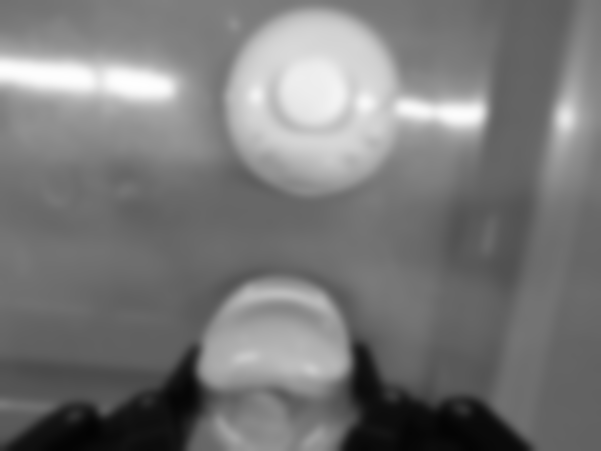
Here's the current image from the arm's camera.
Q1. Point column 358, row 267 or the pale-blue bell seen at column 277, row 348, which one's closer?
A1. the pale-blue bell seen at column 277, row 348

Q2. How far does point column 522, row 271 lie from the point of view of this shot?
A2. 12.6 centimeters

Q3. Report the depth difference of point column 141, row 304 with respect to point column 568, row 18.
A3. 5.1 centimeters

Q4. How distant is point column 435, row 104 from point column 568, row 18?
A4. 4.6 centimeters

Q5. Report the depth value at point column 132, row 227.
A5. 15.6 centimeters

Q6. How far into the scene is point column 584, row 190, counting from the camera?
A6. 15.0 centimeters

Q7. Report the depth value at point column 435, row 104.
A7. 14.2 centimeters

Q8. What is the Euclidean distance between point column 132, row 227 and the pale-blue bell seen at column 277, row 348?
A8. 8.4 centimeters

